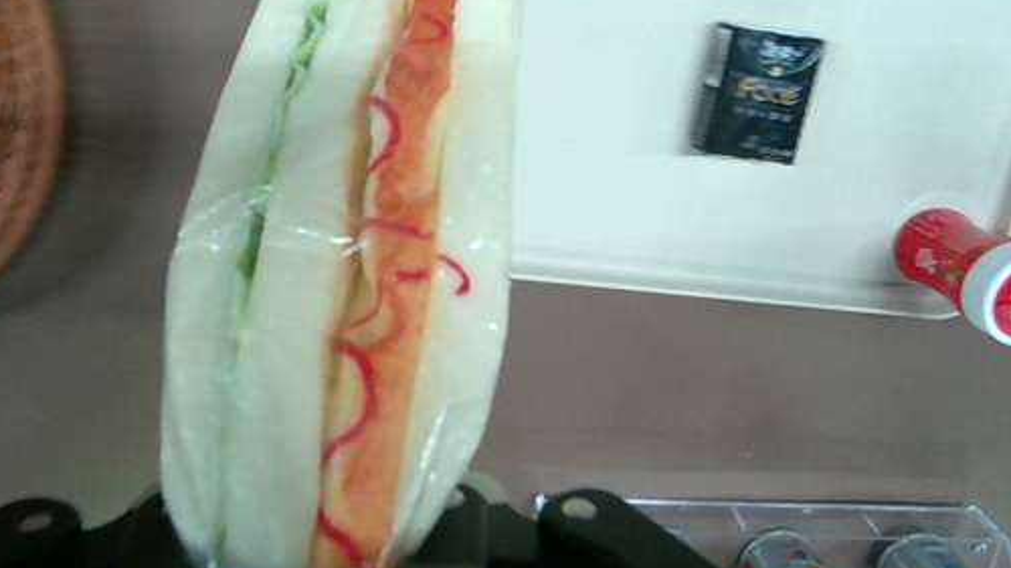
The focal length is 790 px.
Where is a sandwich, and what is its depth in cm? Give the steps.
Location: (338, 288)
Edge pixels: (172, 261), (509, 274)
Size in pixels = sqrt((509 - 172)^2 + (274 - 261)^2) = 337 px
Real size ≈ 4.8 cm
Distance from the camera = focal length * real size / size in pixels = 790 * 4.8 / 337 = 11.3 cm
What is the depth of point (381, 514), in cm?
9.7
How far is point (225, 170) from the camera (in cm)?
11.7
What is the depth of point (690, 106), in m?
0.457
